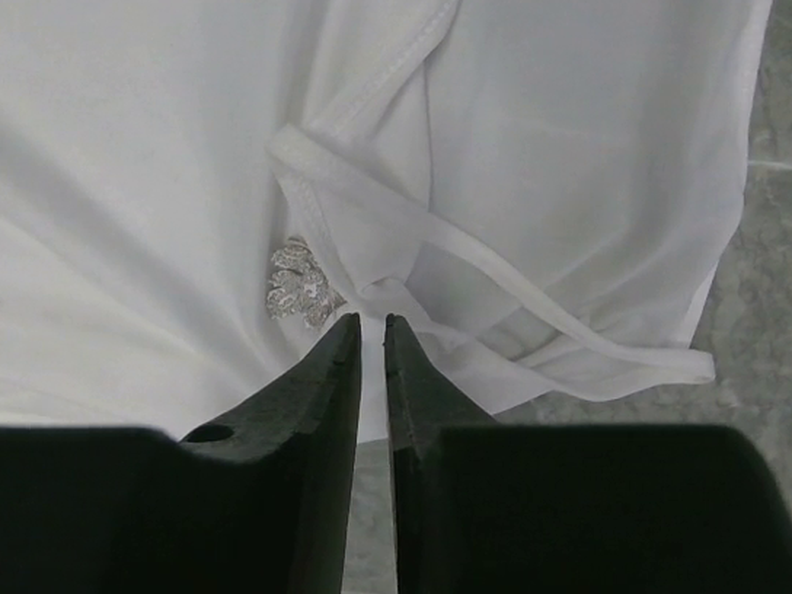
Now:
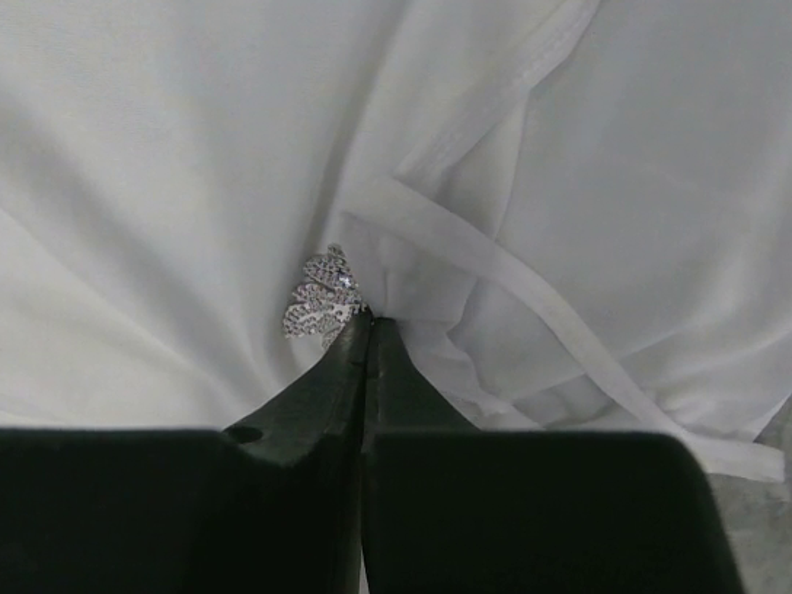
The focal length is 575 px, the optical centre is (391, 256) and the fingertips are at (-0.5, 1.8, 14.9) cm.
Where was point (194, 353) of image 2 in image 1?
[197, 340]
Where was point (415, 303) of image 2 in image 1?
[373, 267]
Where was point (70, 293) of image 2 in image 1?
[89, 299]
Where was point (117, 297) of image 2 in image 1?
[127, 298]
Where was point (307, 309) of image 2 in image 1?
[284, 292]
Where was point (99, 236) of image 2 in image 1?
[107, 246]
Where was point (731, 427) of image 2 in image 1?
[660, 338]
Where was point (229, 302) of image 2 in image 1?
[220, 291]
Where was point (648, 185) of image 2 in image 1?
[538, 137]
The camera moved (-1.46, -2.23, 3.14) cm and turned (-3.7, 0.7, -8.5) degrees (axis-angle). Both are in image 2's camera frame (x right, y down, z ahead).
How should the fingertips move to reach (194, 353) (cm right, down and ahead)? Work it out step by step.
Same point in image 1: (197, 340)
Lens distortion: small
With the camera's turn undone = (197, 340) rotated by (3.7, -0.7, 8.5) degrees = (183, 273)
Shift in y = 273 - 353 = -80 px
Pixels from centre = 273 - 256 = 17 px
Depth = (focal length × move down - pixels from centre × move ahead) / shift = (575 × (-2.23) - 17 × 3.14) / (-80) = (-1282.25 - 53.38) / (-80) = -1335.63 / (-80) = 16.7 cm
Right of the camera = (x - centre x) × depth / focal length = (194 - 391) × 16.7 / 575 = -5.7 cm
Down from the camera = (y - centre y) × depth / focal length = (353 - 256) × 16.7 / 575 = 2.8 cm
From the fingertips = (right, down, depth) - fingertips = (-5.7, 2.8, 16.7) - (-0.5, 1.8, 14.9) = (-5.2, 1.0, 1.8) cm
Would the fingertips close on that exact spot? no
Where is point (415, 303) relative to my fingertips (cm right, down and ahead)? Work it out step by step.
Same point in image 1: (373, 267)
Lens distortion: small
With the camera's turn undone = (373, 267) rotated by (3.7, -0.7, 8.5) degrees = (367, 227)
Shift in y = 227 - 303 = -76 px
Pixels from centre = 227 - 256 = -29 px
Depth = (focal length × move down - pixels from centre × move ahead) / shift = (575 × (-2.23) - (-29) × 3.14) / (-76) = (-1282.25 - (-91.06)) / (-76) = -1191.19 / (-76) = 15.7 cm
Right of the camera = (x - centre x) × depth / focal length = (415 - 391) × 15.7 / 575 = 0.7 cm
Down from the camera = (y - centre y) × depth / focal length = (303 - 256) × 15.7 / 575 = 1.3 cm
From the fingertips = (right, down, depth) - fingertips = (0.7, 1.3, 15.7) - (-0.5, 1.8, 14.9) = (1.2, -0.5, 0.8) cm
Would the fingertips close on that exact spot? maybe
